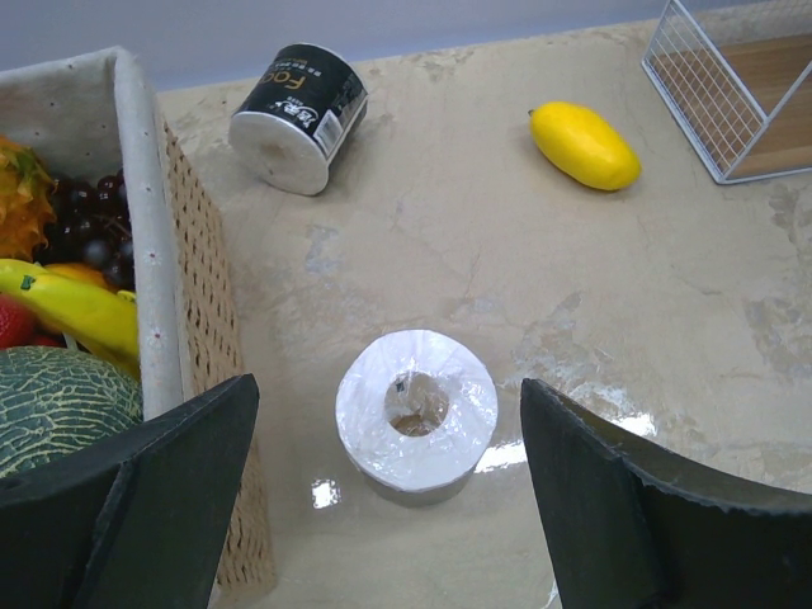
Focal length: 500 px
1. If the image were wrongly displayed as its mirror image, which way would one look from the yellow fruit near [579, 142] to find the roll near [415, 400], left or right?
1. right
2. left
1
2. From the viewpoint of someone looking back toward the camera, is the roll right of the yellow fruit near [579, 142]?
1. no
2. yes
2
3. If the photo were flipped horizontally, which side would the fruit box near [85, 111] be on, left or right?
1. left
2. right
2
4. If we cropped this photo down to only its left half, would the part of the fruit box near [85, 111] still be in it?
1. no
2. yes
2
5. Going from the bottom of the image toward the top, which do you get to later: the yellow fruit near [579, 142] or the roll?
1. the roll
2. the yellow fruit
2
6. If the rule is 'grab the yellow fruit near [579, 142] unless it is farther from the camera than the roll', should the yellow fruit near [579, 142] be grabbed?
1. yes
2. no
2
